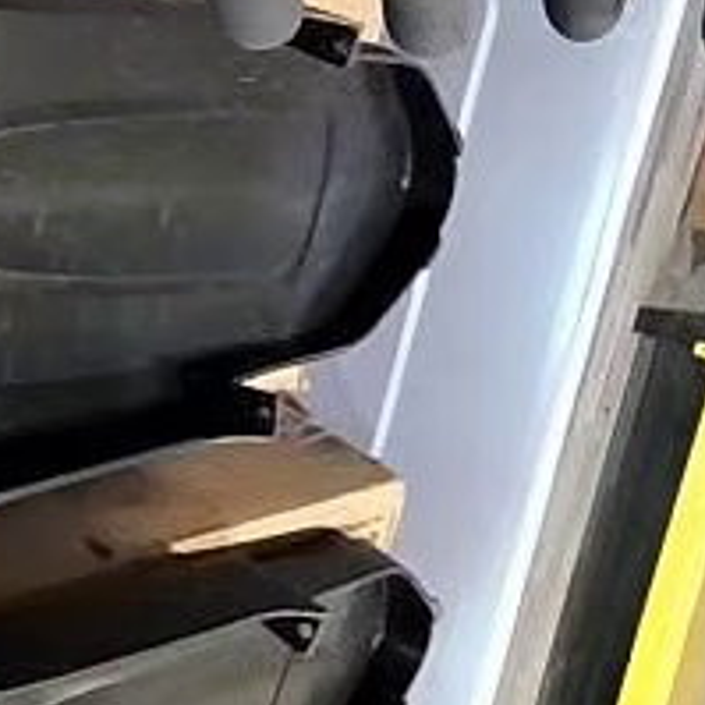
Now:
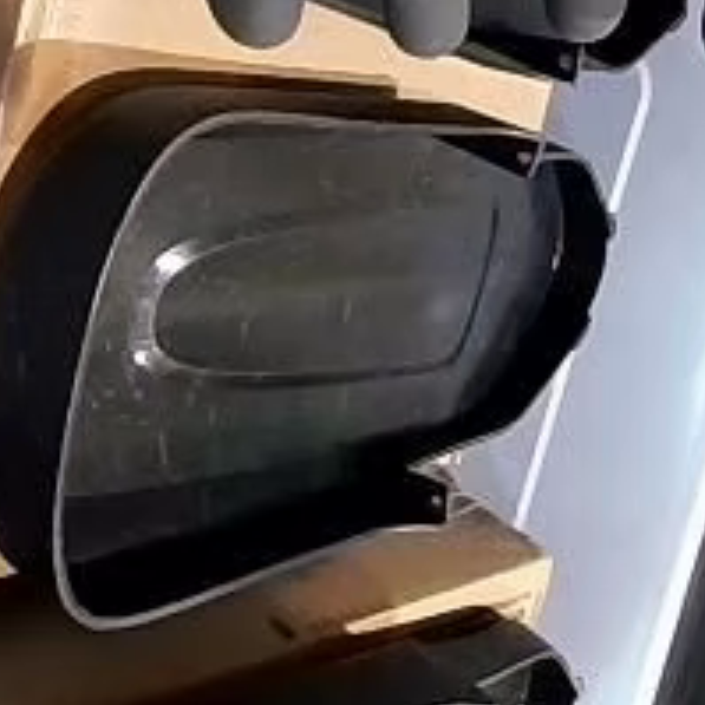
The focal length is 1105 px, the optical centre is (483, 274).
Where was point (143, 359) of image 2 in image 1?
out of view
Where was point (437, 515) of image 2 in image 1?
[264, 426]
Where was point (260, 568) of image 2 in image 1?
[56, 475]
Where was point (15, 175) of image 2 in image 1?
out of view
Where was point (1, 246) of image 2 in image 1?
out of view
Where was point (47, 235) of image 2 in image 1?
out of view
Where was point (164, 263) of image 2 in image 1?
out of view
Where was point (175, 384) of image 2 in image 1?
out of view
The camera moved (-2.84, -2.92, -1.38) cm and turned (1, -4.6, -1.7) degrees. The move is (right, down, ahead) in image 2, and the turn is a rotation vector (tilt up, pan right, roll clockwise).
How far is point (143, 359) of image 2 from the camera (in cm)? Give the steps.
In image 1: out of view, so can't triangulate
Estimated depth ~ 32.6 cm
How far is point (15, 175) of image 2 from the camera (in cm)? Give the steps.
In image 1: out of view, so can't triangulate
Estimated depth ~ 27.7 cm
